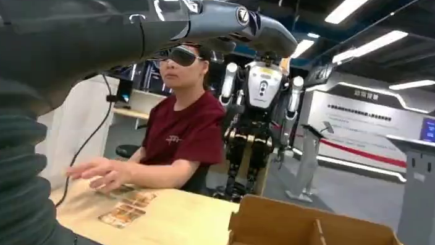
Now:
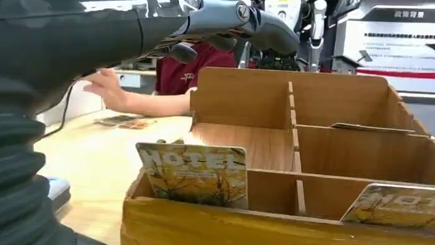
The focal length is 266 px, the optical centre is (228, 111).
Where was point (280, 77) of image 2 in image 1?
[309, 213]
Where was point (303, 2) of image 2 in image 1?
[284, 76]
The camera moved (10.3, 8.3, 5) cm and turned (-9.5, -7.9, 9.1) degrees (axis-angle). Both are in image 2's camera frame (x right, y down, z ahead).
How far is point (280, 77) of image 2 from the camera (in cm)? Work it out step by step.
Same point in image 1: (309, 213)
Lens distortion: small
Without the rotation = (309, 213) rotated by (9.5, 7.9, -9.1) degrees = (358, 152)
Shift in x = 358 − 280 = 78 px
Pixels from centre = 358 − 228 = 130 px
Depth = (focal length × move right − pixels from centre × move ahead) / shift = (266 × 10.3 − 130 × 5) / 78 = (2739.8 − 650) / 78 = 2089.8 / 78 = 26.8 cm
